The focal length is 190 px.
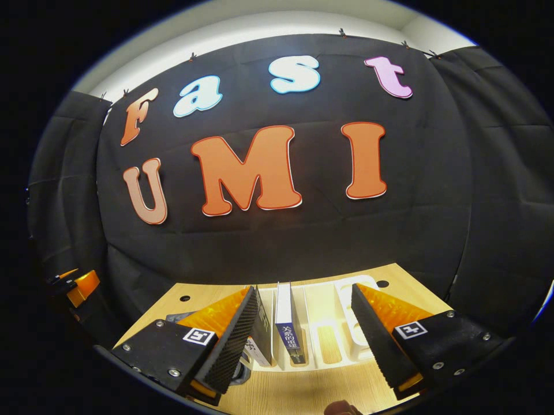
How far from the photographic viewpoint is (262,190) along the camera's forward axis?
0.632m

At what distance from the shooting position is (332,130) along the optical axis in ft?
1.824

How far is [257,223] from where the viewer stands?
68.0 cm

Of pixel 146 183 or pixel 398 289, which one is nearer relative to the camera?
pixel 398 289

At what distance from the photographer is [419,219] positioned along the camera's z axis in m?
0.634

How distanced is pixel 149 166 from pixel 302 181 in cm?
64.4

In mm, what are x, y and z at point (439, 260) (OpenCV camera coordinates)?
(853, 317, 659)

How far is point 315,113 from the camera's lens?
54.1 cm

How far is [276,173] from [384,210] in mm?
439

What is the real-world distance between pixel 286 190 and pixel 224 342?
581mm

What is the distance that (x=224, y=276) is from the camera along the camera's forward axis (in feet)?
2.552

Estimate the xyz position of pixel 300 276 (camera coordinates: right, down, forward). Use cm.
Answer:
(10.0, 34.6, 75.5)

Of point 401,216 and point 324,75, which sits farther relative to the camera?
point 401,216

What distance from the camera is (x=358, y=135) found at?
1.814 feet

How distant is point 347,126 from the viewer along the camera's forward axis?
0.546 meters

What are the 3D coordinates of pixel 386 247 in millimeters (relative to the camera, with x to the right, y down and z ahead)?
(475, 198, 687)

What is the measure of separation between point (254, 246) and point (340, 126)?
1.975 feet

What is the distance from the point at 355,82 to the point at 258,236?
0.776 m

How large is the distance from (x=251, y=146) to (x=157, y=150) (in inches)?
16.41

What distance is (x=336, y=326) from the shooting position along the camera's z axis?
16.43 inches

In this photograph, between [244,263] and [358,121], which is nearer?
[358,121]
